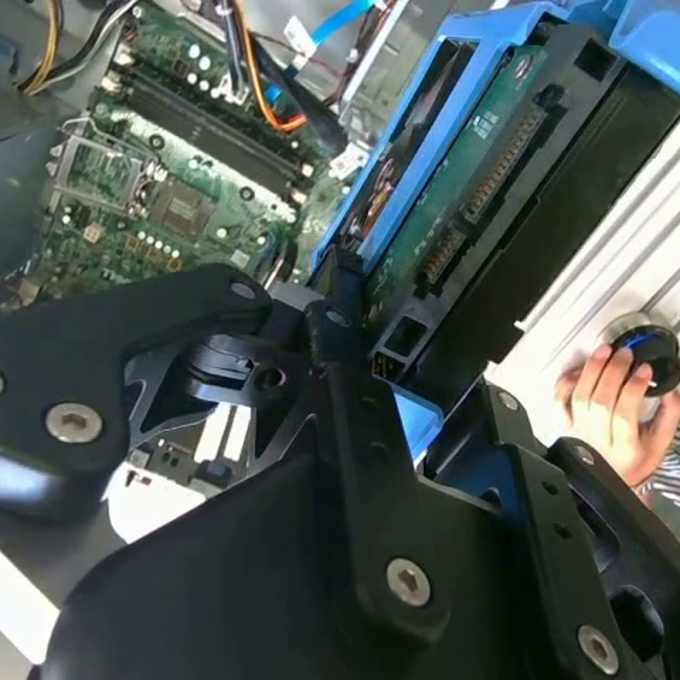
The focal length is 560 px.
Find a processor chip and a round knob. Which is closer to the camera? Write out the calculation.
Processor chip: pixel (182, 208), depth ≈ 44.3 cm
Round knob: pixel (635, 332), depth ≈ 49.3 cm
Depths: 44.3 < 49.3
Closer: processor chip
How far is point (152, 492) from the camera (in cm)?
38.0
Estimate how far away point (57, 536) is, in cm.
6.7
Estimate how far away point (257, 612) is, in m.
0.062
